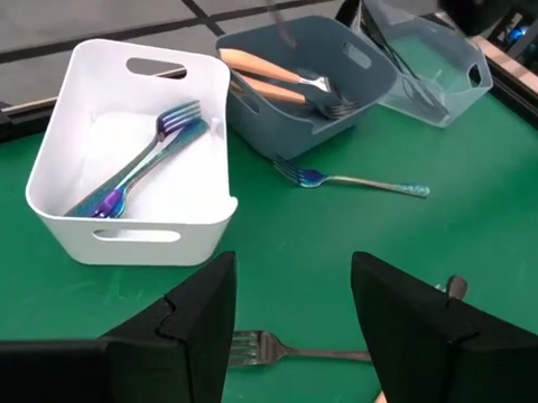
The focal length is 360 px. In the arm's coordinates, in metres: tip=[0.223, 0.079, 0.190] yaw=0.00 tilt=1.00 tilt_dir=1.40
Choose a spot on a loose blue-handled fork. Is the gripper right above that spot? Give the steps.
Loose blue-handled fork: at (353, 180)
Spot straight below the gripper: (205, 386)
Error right in the image ~ 0.150 m
Error up in the image ~ 0.220 m
Image right, in the arm's axes = (cos(yaw), sin(yaw)) = (cos(0.00), sin(0.00)) = (1.000, 0.000)
Image up, in the arm's axes = (-sin(yaw), cos(yaw)) = (0.000, 1.000)
Move = error right * image right + error up * image up = 0.150 * (1.000, 0.000) + 0.220 * (0.000, 1.000) = (0.150, 0.220) m
New position = tip + move = (0.223, 0.079) + (0.150, 0.220) = (0.373, 0.299) m
Distance to move = sqrt(0.150**2 + 0.220**2) = 0.266 m
Lined up (within 0.02 m)? 0.266 >= 0.02, so no
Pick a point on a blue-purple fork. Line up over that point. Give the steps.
Blue-purple fork: at (110, 203)
Spot straight below the gripper: (205, 386)
Error right in the image ~ -0.093 m
Error up in the image ~ 0.125 m
Image right, in the arm's axes = (cos(yaw), sin(yaw)) = (cos(0.00), sin(0.00)) = (1.000, 0.000)
Image up, in the arm's axes = (-sin(yaw), cos(yaw)) = (0.000, 1.000)
Move = error right * image right + error up * image up = -0.093 * (1.000, 0.000) + 0.125 * (0.000, 1.000) = (-0.093, 0.125) m
New position = tip + move = (0.223, 0.079) + (-0.093, 0.125) = (0.130, 0.204) m
Distance to move = sqrt((-0.093)**2 + 0.125**2) = 0.156 m
Lined up before moving (within 0.02 m)? 0.156 >= 0.02, so no
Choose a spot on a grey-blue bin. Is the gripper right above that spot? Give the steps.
Grey-blue bin: at (360, 91)
Spot straight below the gripper: (205, 386)
Error right in the image ~ 0.164 m
Error up in the image ~ 0.347 m
Image right, in the arm's axes = (cos(yaw), sin(yaw)) = (cos(0.00), sin(0.00)) = (1.000, 0.000)
Image up, in the arm's axes = (-sin(yaw), cos(yaw)) = (0.000, 1.000)
Move = error right * image right + error up * image up = 0.164 * (1.000, 0.000) + 0.347 * (0.000, 1.000) = (0.164, 0.347) m
New position = tip + move = (0.223, 0.079) + (0.164, 0.347) = (0.387, 0.426) m
Distance to move = sqrt(0.164**2 + 0.347**2) = 0.384 m
Lined up (within 0.02 m)? 0.384 >= 0.02, so no
